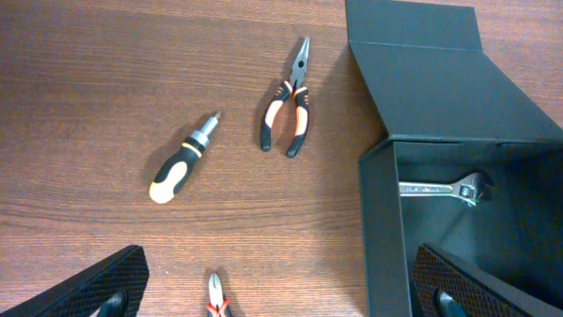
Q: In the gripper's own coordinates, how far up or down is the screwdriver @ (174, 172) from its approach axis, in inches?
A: 2.7 inches down
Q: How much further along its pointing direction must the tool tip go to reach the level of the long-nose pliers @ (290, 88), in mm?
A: about 279 millimeters
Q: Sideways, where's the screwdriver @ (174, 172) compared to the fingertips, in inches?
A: 4.3 inches to the left
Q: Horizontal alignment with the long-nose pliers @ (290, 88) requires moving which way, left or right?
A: right
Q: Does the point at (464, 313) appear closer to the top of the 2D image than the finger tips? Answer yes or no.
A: no
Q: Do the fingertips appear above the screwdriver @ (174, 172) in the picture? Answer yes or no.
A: no
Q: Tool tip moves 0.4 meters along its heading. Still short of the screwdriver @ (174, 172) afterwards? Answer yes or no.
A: no
